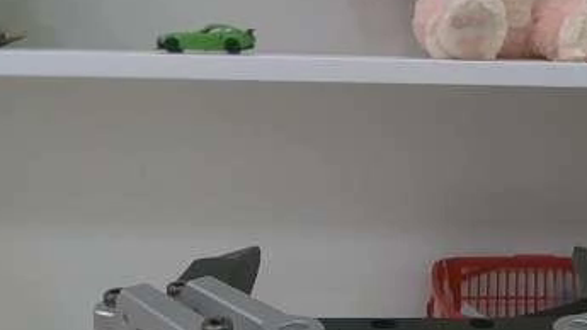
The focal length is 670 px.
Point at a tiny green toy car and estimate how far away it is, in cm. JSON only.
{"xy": [216, 36], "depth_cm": 56.3}
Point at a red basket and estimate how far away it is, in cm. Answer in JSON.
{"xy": [473, 284], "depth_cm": 76.4}
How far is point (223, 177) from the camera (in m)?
0.756
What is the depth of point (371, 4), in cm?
74.3
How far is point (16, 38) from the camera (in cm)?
68.7
